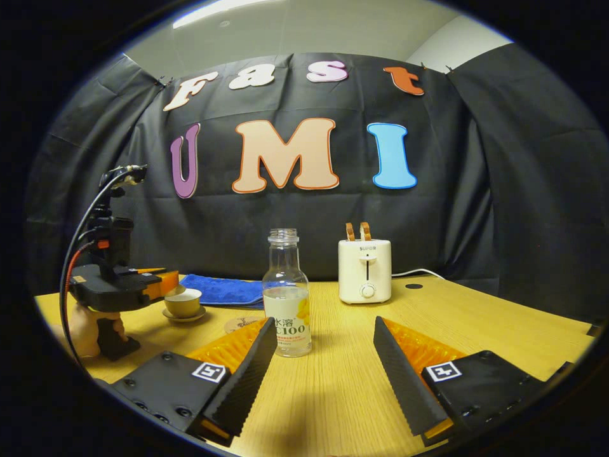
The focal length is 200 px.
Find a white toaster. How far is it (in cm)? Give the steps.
Pixel: (364, 255)
Edges: (338, 271), (391, 271)
Size in the image = 391 − 338 = 53 px
True size ≈ 13.3 cm
Depth = focal length × true size ÷ size in the image = 200 × 13.3 ÷ 53 = 50.2 cm
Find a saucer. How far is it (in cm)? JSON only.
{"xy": [200, 313], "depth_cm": 33.9}
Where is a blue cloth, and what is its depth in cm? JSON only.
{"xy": [226, 292], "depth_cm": 47.5}
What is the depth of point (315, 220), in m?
0.727
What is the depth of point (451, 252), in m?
0.707
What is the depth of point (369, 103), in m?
0.710
